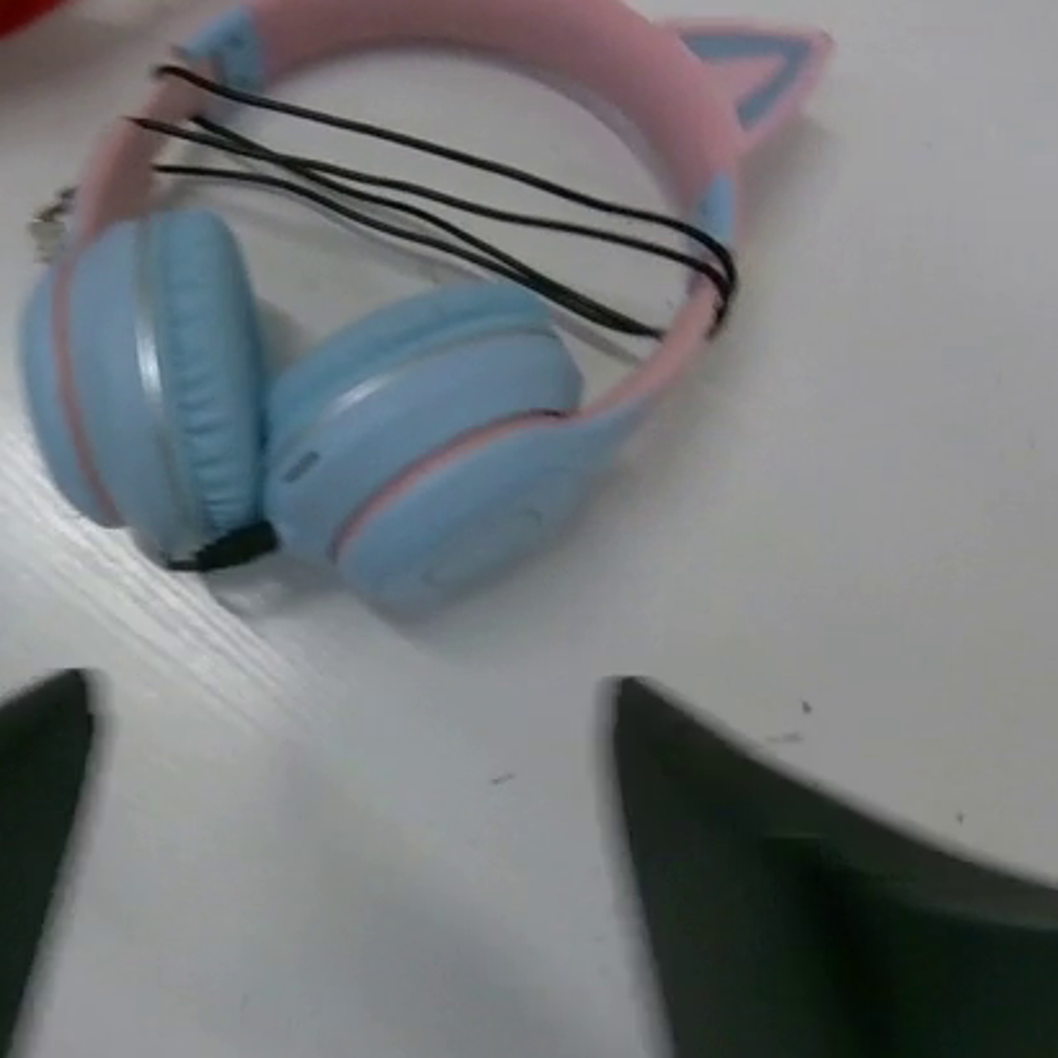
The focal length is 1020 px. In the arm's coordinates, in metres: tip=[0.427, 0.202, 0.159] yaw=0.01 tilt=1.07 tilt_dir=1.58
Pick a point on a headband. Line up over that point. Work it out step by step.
Headband: pixel (705, 89)
Where the gripper would land: (367, 730)
Error right in the image ≈ 0.094 m
Error up in the image ≈ 0.174 m
Image right, in the arm's axes = (cos(yaw), sin(yaw)) = (cos(0.01), sin(0.01)) = (1.000, 0.010)
Image up, in the arm's axes = (-sin(yaw), cos(yaw)) = (-0.010, 1.000)
Move = error right × image right + error up × image up = 0.094 × (1.000, 0.010) + 0.174 × (-0.010, 1.000) = (0.092, 0.175) m
Goal = tip + move = (0.427, 0.202) + (0.092, 0.175) = (0.519, 0.377) m
Length of the move = √(0.092² + 0.175²) = 0.198 m
Lined up before the move (within 0.02 m)? 0.198 ≥ 0.02, so no
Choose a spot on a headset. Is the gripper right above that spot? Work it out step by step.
Headset: pixel (429, 445)
Where the gripper would land: (367, 730)
Error right in the image ≈ 0.015 m
Error up in the image ≈ 0.059 m
Image right, in the arm's axes = (cos(yaw), sin(yaw)) = (cos(0.01), sin(0.01)) = (1.000, 0.010)
Image up, in the arm's axes = (-sin(yaw), cos(yaw)) = (-0.010, 1.000)
Move = error right × image right + error up × image up = 0.015 × (1.000, 0.010) + 0.059 × (-0.010, 1.000) = (0.014, 0.059) m
Goal = tip + move = (0.427, 0.202) + (0.014, 0.059) = (0.441, 0.261) m
Length of the move = √(0.014² + 0.059²) = 0.061 m
Lined up (within 0.02 m)? 0.061 ≥ 0.02, so no
